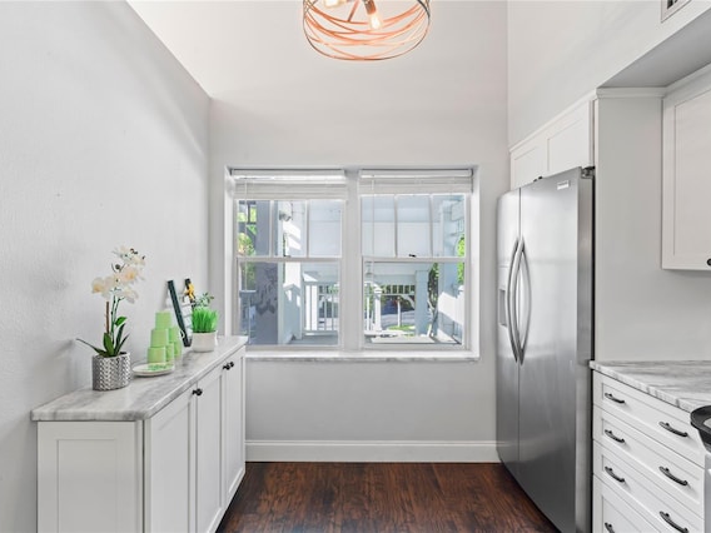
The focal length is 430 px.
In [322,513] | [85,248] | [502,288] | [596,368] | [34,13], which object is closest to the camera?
[34,13]

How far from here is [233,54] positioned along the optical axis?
10.4 ft

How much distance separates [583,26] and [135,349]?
276 cm

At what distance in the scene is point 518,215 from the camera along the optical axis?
2.69 metres

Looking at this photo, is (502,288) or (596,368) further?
(502,288)

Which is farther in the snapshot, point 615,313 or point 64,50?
point 615,313

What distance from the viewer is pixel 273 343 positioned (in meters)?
3.42

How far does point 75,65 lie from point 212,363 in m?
1.37

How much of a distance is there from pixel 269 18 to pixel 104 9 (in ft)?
5.30

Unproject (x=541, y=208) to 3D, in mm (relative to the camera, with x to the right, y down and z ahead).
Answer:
(1030, -322, 2394)

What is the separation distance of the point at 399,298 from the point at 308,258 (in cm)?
79

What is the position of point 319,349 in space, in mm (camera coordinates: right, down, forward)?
(-283, 658, 3403)

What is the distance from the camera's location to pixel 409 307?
341cm

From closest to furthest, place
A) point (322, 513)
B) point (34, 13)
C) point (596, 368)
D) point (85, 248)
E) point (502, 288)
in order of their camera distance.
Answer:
point (34, 13), point (85, 248), point (596, 368), point (322, 513), point (502, 288)

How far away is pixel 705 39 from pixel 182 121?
262 cm

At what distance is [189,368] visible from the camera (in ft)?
6.46

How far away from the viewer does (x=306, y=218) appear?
340cm

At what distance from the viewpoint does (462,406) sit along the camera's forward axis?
125 inches

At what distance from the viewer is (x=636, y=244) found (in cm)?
209

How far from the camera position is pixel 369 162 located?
3198 mm

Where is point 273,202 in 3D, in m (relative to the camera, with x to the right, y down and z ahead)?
(-0.65, -0.51, 3.39)

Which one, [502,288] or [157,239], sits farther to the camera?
[502,288]

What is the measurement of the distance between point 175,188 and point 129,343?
99cm
